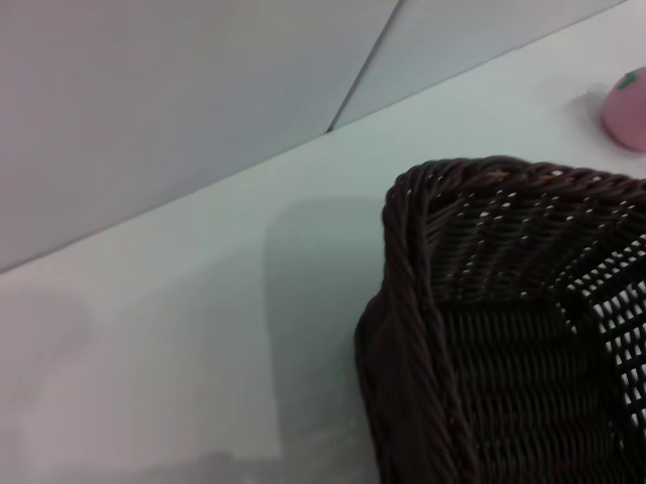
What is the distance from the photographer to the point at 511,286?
0.35 m

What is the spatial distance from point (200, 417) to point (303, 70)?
166mm

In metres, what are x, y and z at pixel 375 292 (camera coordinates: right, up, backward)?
(0.033, -0.027, -0.338)

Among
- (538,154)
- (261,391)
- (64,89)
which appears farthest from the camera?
(538,154)

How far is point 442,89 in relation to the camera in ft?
1.45

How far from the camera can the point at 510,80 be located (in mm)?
476

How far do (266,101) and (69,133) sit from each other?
10.1 centimetres

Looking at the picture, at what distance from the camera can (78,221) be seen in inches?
10.98

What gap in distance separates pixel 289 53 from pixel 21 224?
13.3 centimetres

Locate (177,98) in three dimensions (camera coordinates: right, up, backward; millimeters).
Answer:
(-55, 58, -245)

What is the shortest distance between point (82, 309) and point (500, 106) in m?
0.33

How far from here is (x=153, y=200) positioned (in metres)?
0.31

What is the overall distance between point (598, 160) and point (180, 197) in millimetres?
318

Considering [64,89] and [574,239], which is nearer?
[64,89]

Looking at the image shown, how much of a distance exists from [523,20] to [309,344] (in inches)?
11.50

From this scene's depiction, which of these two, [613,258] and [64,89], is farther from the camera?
[613,258]

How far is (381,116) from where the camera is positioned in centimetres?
40.6

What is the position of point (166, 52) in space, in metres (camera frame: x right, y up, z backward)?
(-0.053, 0.067, -0.217)

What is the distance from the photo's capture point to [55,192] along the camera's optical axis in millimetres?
248

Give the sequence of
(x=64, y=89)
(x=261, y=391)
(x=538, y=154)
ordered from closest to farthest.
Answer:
1. (x=64, y=89)
2. (x=261, y=391)
3. (x=538, y=154)

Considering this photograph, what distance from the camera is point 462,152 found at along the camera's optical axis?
0.42 m

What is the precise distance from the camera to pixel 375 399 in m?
0.27

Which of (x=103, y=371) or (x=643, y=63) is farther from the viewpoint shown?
(x=643, y=63)
